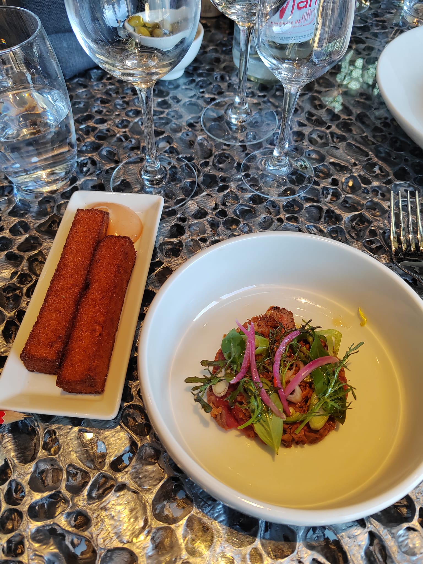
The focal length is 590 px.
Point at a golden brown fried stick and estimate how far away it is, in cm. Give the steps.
Location: (64, 294)
Opposite edges: (36, 371), (95, 209)
Size in pixels = sqrt((95 - 36)**2 + (371 - 209)**2) = 172 px
Physical size ~ 11.8 cm
Distance from the camera = focal length * physical size / size in pixels = 590 * 11.8 / 172 = 40.5 cm
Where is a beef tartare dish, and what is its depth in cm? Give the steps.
Location: (276, 380)
Opposite edges: (185, 380), (352, 387)
Size in pixels = sqrt((352 - 185)**2 + (387 - 380)**2) = 167 px
Physical size ~ 10.0 cm
Distance from the camera = focal length * physical size / size in pixels = 590 * 10.0 / 167 = 35.3 cm
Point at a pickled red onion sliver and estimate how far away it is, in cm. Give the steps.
Location: (256, 375)
Opposite edges: (244, 330), (278, 417)
Size in pixels = sqrt((278 - 244)**2 + (417 - 330)**2) = 93 px
Physical size ~ 5.5 cm
Distance from the camera = focal length * physical size / size in pixels = 590 * 5.5 / 93 = 34.9 cm
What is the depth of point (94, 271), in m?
0.411
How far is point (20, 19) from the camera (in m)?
0.451
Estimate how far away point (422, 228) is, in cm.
45.3
